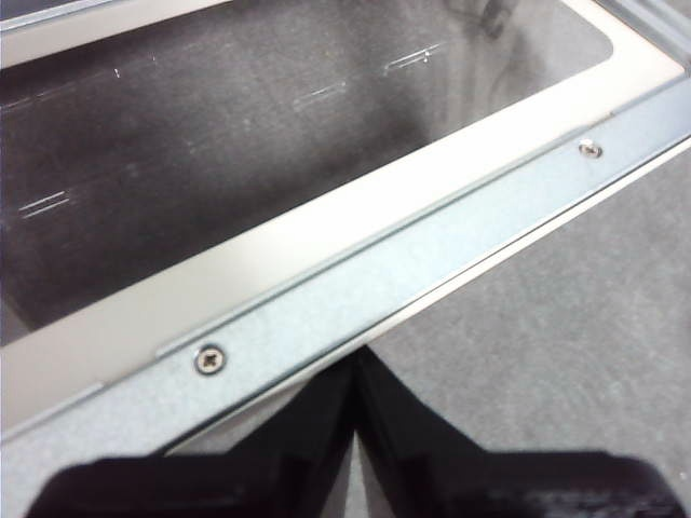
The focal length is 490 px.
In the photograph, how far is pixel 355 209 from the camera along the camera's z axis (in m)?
0.131

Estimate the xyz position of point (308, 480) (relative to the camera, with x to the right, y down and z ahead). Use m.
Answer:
(-0.007, 0.032, 0.072)

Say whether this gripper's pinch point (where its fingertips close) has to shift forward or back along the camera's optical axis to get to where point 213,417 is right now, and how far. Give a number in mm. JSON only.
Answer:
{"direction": "back", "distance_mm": 18}

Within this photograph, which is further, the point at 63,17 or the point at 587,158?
the point at 63,17

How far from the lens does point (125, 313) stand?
0.377ft

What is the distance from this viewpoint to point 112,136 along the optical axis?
21.9 centimetres

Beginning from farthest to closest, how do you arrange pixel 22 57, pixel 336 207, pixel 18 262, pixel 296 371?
pixel 22 57 → pixel 18 262 → pixel 336 207 → pixel 296 371

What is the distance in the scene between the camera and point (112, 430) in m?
0.102

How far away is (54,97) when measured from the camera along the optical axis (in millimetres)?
216

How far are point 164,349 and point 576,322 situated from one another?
0.652 ft

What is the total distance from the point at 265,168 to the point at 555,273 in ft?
0.492

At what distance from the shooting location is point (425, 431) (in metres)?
0.085

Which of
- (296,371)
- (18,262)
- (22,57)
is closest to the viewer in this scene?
(296,371)

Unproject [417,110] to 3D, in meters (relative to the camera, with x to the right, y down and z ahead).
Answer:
(0.032, -0.075, 0.246)

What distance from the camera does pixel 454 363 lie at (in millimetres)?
220

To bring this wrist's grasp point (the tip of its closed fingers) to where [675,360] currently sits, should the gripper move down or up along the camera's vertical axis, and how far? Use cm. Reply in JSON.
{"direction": "down", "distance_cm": 2.2}

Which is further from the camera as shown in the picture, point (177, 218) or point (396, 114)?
point (396, 114)

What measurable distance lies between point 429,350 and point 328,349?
114 mm

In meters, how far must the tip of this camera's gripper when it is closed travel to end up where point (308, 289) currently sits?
0.026

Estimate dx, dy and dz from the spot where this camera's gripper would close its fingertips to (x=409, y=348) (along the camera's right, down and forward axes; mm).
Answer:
(24, 9, 93)

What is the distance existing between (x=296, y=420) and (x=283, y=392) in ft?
0.065

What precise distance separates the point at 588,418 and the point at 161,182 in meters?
0.221

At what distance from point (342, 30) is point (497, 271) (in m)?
0.154

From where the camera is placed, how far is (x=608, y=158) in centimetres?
14.1

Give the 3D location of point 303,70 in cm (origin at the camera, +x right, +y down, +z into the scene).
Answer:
(-2.6, -9.8, 25.4)

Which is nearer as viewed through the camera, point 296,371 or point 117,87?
point 296,371

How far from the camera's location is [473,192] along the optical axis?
0.134 metres
